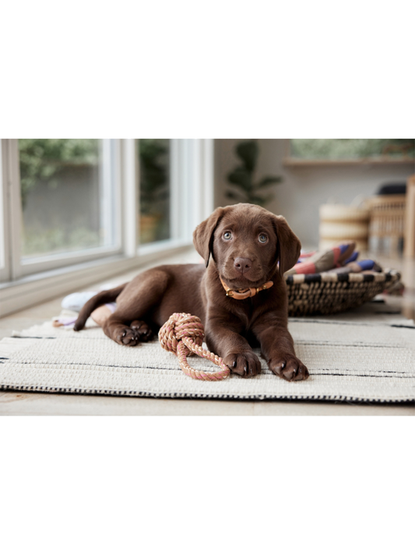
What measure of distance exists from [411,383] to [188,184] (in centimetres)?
750

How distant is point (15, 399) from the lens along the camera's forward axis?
1466mm

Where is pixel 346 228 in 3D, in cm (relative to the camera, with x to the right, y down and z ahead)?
(215, -76, 750)

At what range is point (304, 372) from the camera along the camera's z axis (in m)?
1.60

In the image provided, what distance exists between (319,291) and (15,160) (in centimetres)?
204

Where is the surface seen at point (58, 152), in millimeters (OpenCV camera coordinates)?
(-1225, -1024, 3953)

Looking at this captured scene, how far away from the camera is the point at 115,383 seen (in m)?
1.55

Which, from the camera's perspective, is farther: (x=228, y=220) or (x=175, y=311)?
(x=175, y=311)

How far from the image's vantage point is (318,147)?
10.6m

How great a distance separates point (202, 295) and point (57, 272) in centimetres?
192

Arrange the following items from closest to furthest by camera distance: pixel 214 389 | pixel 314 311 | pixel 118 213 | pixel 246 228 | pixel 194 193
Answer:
1. pixel 214 389
2. pixel 246 228
3. pixel 314 311
4. pixel 118 213
5. pixel 194 193

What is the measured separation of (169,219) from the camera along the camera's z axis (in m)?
7.64

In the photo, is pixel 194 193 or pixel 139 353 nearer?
pixel 139 353

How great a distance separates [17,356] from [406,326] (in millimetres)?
1905

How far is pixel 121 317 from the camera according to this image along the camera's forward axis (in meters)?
2.17

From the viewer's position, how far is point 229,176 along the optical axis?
10258mm

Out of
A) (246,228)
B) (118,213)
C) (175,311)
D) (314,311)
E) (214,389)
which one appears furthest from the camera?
(118,213)

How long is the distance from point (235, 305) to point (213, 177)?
8422 millimetres

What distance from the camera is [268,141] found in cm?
1083

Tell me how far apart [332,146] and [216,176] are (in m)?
2.62

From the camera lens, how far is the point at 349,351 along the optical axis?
199cm

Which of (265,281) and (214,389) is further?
(265,281)

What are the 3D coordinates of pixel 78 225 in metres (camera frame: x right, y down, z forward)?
(-1.21, -0.48, 4.52)
